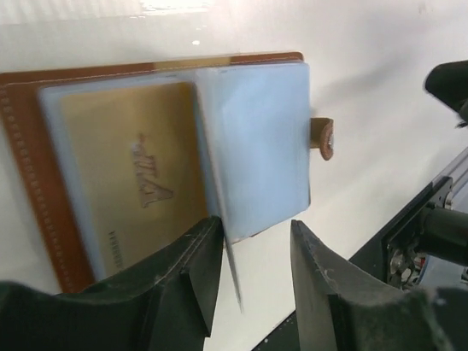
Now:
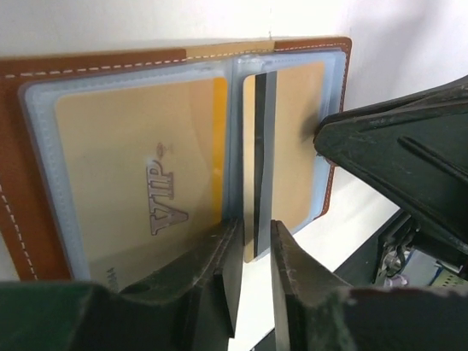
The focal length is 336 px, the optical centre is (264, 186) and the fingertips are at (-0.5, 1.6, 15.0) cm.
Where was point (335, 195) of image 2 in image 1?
[327, 191]
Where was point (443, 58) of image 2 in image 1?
[413, 68]
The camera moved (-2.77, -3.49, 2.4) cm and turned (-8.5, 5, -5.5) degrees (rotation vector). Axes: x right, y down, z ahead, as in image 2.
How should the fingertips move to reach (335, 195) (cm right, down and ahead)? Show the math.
Same point in image 1: (327, 191)
Lens distortion: small
With the camera's turn undone = (327, 191) rotated by (8.5, -5, 5.5) degrees = (299, 146)
Shift in y = 146 - 195 = -49 px
Pixels from centre = 146 - 186 = -40 px
Depth = (focal length × move down - pixels from centre × move ahead) / shift = (336 × (-3.49) - (-40) × 2.4) / (-49) = (-1172.64 - (-96)) / (-49) = -1076.64 / (-49) = 22.0 cm
Right of the camera = (x - centre x) × depth / focal length = (335 - 264) × 22.0 / 336 = 4.6 cm
Down from the camera = (y - centre y) × depth / focal length = (195 - 186) × 22.0 / 336 = 0.6 cm
Offset = (right, down, depth) - fingertips = (4.6, 0.6, 22.0) - (-0.5, 1.6, 15.0) = (5.1, -1.0, 7.0) cm
If I closed now, would that point be between the fingertips? no
